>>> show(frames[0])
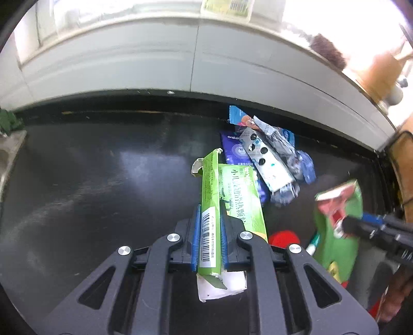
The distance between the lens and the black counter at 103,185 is 18.7cm.
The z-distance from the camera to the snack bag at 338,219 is 10.4cm.
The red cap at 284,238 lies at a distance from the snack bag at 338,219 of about 8.4cm.
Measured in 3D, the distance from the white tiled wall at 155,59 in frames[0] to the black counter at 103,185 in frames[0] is 20.3cm.
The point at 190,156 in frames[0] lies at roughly 23.2cm from the camera.
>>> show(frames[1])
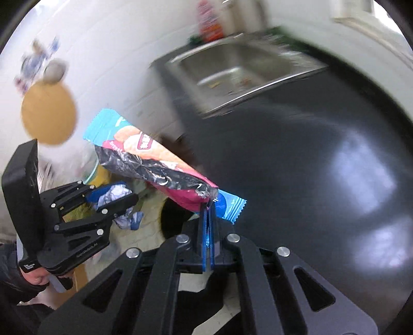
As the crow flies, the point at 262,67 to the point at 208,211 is 62.1cm.
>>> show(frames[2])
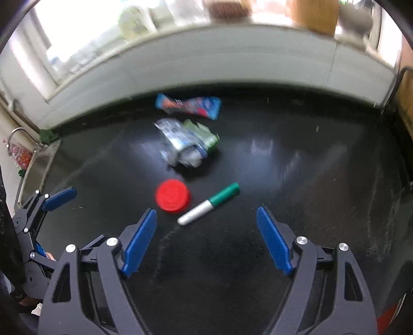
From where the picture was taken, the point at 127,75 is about 28.0cm away.
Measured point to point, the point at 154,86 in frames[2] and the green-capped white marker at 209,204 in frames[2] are 28.5cm apart.
